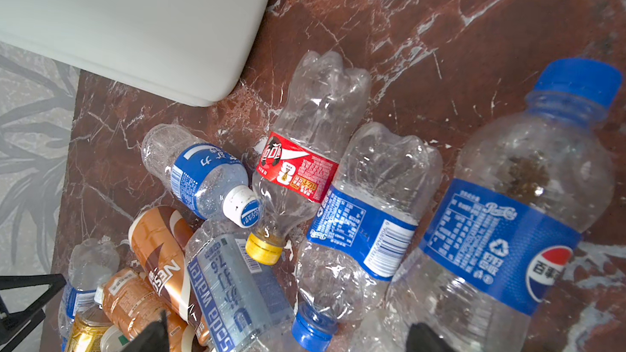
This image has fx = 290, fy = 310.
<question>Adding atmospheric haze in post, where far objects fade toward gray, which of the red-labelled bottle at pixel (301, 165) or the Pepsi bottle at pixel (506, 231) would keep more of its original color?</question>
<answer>The Pepsi bottle.</answer>
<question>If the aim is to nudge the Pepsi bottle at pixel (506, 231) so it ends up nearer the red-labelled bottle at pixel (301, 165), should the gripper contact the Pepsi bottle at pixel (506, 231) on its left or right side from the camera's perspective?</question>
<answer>Right.</answer>
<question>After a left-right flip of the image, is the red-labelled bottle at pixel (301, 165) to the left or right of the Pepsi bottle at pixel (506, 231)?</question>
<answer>Right.</answer>
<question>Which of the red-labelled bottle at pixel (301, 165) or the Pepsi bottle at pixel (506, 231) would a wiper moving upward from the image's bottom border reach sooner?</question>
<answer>The Pepsi bottle.</answer>
